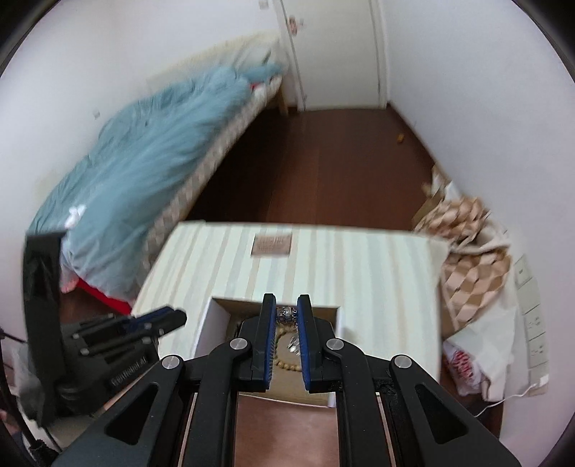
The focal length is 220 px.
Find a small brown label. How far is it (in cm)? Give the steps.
Position in the image: (264, 244)
Edge pixels: (253, 245), (291, 244)
Size in the image = √((291 - 253)² + (245 - 244)²) = 38 px
Real size ≈ 7.3 cm
Distance from the camera = focal length × real size / size in the image = 220 × 7.3 / 38 = 42.3 cm
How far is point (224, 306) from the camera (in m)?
0.309
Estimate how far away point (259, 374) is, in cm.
6.5
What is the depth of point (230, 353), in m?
0.071
